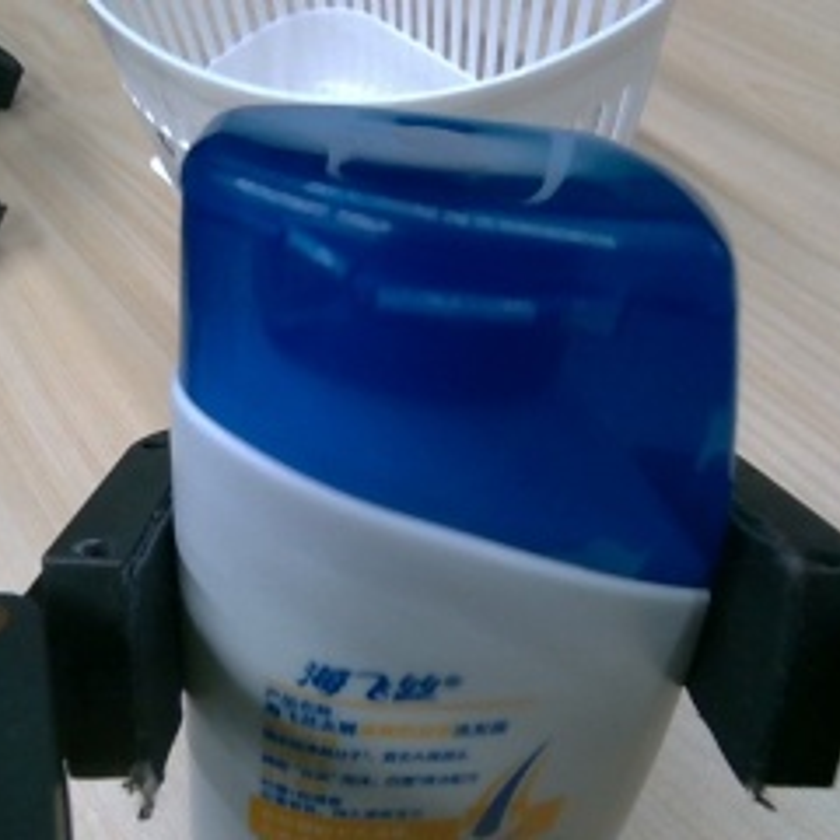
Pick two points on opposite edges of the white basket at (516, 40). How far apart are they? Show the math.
Actual size ≈ 12.3 cm
Edges: (127, 89), (645, 89)
Apparent size = 645 - 127 = 518 px
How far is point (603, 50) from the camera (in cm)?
15.3
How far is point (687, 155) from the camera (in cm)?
26.9
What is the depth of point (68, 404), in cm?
24.2
